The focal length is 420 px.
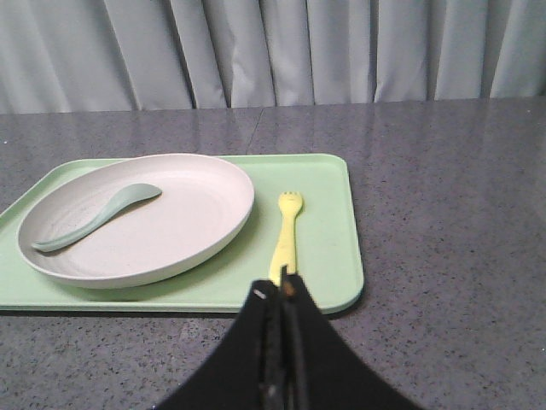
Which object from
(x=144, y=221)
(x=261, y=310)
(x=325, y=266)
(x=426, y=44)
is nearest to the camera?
(x=261, y=310)

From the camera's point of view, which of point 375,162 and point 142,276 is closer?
point 142,276

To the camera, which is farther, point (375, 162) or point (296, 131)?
point (296, 131)

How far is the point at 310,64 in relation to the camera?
0.72 metres

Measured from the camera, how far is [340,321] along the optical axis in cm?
31.2

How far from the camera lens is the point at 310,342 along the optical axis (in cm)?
8.0

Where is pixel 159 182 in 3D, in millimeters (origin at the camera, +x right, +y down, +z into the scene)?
(-132, -15, 502)

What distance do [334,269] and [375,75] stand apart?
1.561ft

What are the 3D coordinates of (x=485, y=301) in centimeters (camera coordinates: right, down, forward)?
(16.3, 8.0, 32.0)

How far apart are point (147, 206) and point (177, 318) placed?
170 mm

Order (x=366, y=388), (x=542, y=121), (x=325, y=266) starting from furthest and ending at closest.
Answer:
(x=542, y=121)
(x=325, y=266)
(x=366, y=388)

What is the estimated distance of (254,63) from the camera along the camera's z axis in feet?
2.37

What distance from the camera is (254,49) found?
71.0cm

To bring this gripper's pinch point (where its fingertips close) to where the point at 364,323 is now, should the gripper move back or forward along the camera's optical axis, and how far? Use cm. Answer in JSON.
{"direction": "forward", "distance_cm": 19.3}

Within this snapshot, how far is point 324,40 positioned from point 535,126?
33.8cm

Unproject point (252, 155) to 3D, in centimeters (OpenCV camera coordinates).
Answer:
(-2.4, -5.5, 58.0)

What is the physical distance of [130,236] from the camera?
418 mm

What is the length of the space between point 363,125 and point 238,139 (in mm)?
192

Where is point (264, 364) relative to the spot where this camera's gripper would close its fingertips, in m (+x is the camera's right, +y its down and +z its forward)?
(-0.004, -0.002, -0.043)

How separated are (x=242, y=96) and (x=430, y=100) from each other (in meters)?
0.32

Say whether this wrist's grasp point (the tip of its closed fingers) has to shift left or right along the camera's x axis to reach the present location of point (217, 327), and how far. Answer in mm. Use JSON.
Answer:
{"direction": "left", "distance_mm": 42}

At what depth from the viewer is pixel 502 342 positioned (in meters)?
0.29

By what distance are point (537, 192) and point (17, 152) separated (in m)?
0.69

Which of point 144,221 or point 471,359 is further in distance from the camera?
point 144,221

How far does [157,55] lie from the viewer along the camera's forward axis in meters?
0.73

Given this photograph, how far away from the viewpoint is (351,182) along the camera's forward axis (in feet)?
1.61

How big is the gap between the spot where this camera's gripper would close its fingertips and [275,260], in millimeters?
254
